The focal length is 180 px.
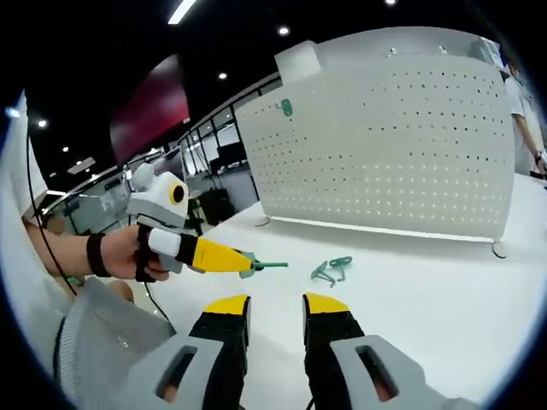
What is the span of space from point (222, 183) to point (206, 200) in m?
0.369

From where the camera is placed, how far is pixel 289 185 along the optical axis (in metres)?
0.491

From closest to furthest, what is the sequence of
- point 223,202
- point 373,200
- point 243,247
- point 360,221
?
point 373,200, point 360,221, point 243,247, point 223,202

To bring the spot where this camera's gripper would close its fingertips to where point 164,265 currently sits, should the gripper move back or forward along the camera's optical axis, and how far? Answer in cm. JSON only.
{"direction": "forward", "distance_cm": 3.9}

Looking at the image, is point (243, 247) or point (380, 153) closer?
point (380, 153)

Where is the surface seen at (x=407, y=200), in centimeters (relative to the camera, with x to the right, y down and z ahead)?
(26.9, -2.3, 30.1)

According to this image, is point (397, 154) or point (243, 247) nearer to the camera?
point (397, 154)

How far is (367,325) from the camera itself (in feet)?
0.613

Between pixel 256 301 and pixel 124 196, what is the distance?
208.78 inches

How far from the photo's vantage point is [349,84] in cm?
26.8

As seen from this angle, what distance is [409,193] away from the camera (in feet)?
0.957

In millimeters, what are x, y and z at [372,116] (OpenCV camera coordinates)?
(183, -182, 276)

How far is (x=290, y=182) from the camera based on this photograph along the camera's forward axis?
483mm

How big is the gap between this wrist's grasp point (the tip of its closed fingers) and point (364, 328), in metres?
0.159

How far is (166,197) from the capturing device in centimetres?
18.7

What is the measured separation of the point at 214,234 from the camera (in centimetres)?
60.1

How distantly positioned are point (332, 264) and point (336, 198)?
0.552 feet

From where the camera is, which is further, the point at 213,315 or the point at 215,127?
the point at 215,127

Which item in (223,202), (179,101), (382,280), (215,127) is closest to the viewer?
(382,280)

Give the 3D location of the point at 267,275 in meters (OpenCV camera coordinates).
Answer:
(-0.019, 0.129, 0.349)

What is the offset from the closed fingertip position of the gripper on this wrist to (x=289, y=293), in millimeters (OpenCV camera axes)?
(11, 86, 162)

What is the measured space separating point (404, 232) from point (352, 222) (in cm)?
13.4

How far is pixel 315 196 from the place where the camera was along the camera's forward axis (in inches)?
17.78

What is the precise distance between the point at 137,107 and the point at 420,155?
1.036 meters

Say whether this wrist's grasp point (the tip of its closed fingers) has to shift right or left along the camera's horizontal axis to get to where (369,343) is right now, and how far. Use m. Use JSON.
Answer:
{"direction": "right", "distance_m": 0.024}

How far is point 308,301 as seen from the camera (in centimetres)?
9.3

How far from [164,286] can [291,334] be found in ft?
1.130
